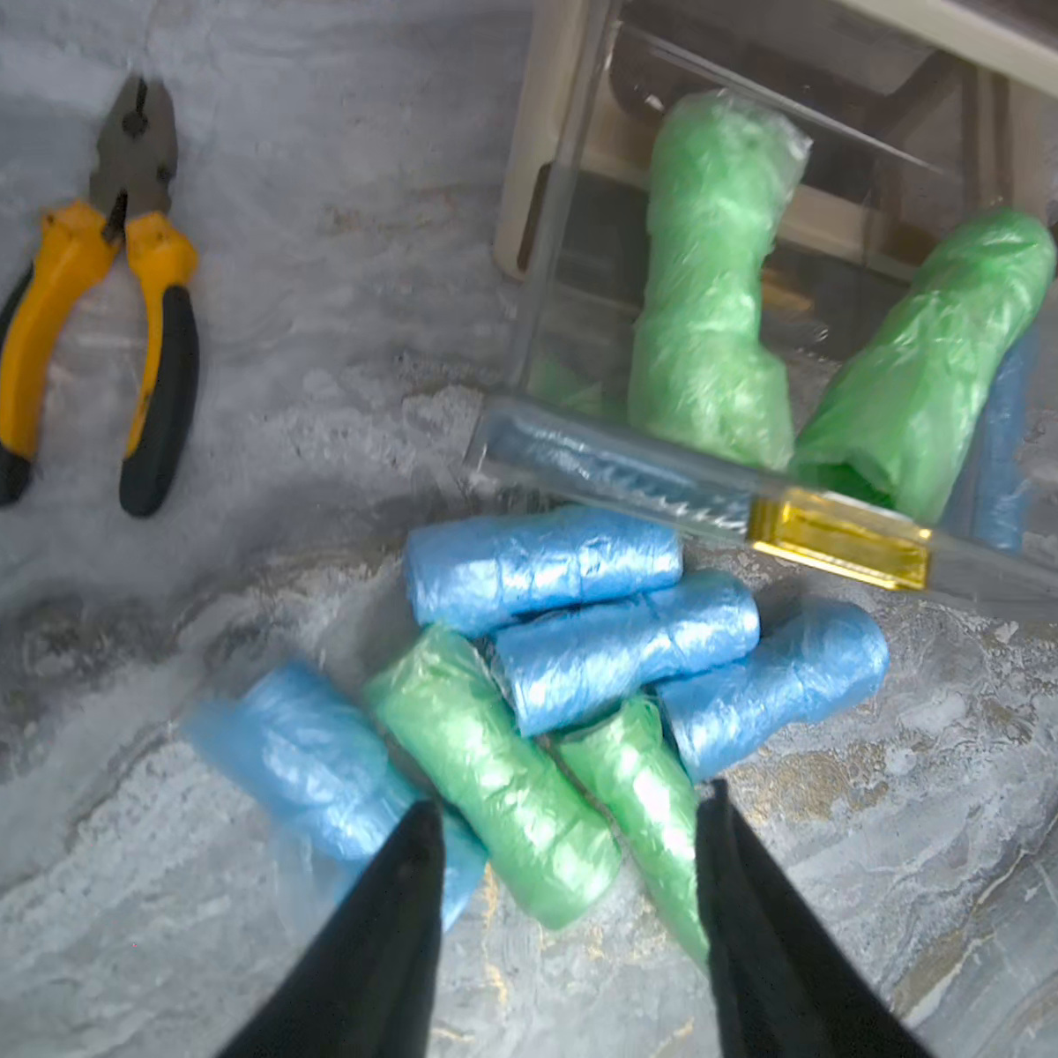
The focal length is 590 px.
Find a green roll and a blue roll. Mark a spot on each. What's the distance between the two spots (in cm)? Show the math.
Green roll: pixel (555, 853), depth ≈ 20.2 cm
Blue roll: pixel (579, 659), depth ≈ 21.2 cm
Gap in the image plane ≈ 6.0 cm
Depth gap = 21.2 - 20.2 = 1.0 cm
Distance = √(gap in the image plane² + depth gap²) = √(6.0² + 1.0²) = 6.1 cm
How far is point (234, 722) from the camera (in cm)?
18.0
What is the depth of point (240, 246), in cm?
24.6
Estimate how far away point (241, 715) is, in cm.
18.1
